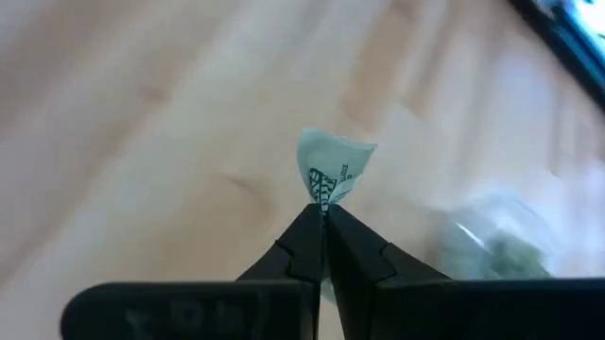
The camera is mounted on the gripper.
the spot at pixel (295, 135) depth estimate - 20.7 cm.
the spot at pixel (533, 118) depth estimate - 36.9 cm.
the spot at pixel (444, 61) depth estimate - 30.8 cm.
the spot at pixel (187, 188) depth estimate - 16.8 cm.
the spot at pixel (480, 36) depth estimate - 35.2 cm.
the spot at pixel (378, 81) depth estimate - 25.7 cm.
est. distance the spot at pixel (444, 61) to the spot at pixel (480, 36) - 8.9 cm.
